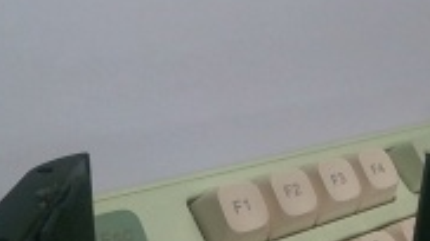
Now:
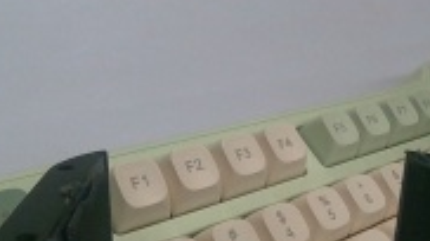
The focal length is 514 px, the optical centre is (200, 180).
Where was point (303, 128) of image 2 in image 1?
[391, 153]
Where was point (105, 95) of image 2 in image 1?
[183, 107]
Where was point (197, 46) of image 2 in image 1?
[269, 58]
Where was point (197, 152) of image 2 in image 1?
[294, 176]
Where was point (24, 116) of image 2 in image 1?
[107, 126]
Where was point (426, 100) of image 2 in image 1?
out of view
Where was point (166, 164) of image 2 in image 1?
[265, 187]
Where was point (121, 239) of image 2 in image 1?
out of view
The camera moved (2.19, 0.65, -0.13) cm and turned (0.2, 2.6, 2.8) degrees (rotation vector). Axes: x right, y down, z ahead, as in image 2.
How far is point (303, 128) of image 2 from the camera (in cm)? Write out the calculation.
Match in image 1: (391, 153)
Lens distortion: small
With the camera's turn undone = (391, 153) rotated by (-0.2, -2.6, -2.8) degrees = (363, 147)
Parallax in x = 363 - 303 = 60 px
Pixels from centre = 363 - 200 = 163 px
Depth = (focal length · move right - pixels from centre · move ahead) / parallax = (514 · 2.19 - 163 · (-0.13)) / 60 = (1125.66 - (-21.19)) / 60 = 1146.85 / 60 = 19.1 cm
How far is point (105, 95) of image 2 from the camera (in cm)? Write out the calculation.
Match in image 1: (183, 107)
Lens distortion: small
With the camera's turn undone = (183, 107) rotated by (-0.2, -2.6, -2.8) degrees = (156, 110)
Parallax in x = 156 - 105 = 51 px
Pixels from centre = 156 - 200 = -44 px
Depth = (focal length · move right - pixels from centre · move ahead) / parallax = (514 · 2.19 - (-44) · (-0.13)) / 51 = (1125.66 - 5.72) / 51 = 1119.94 / 51 = 22.0 cm
